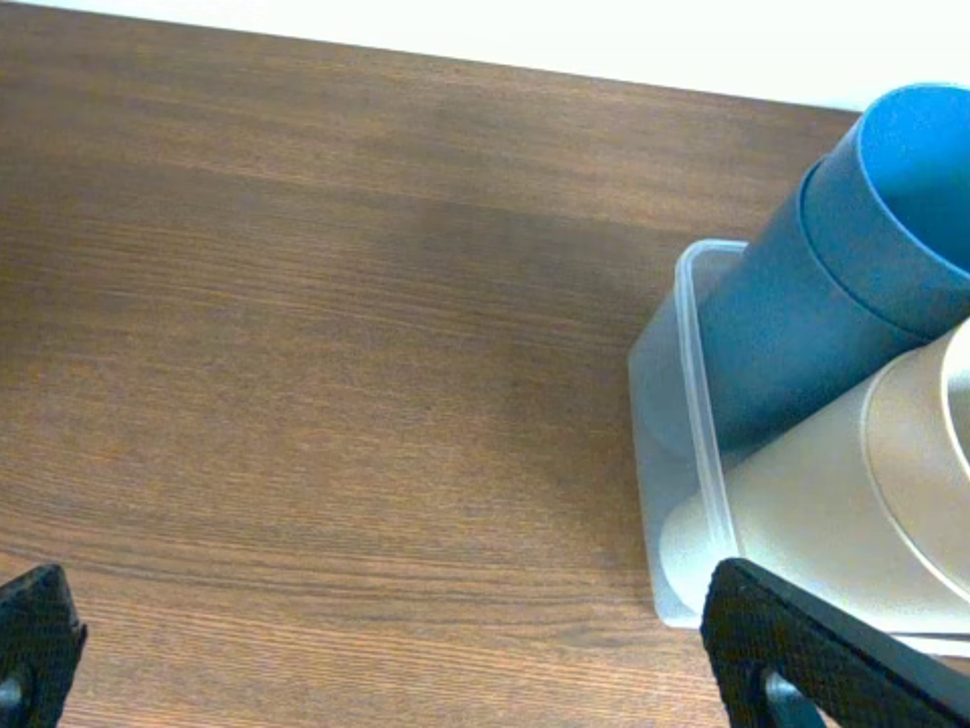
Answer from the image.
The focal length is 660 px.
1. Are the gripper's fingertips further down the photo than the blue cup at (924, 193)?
Yes.
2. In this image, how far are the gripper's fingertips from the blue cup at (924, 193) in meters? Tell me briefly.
0.28m away.
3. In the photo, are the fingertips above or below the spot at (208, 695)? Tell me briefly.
In the photo, the fingertips are above the spot at (208, 695).
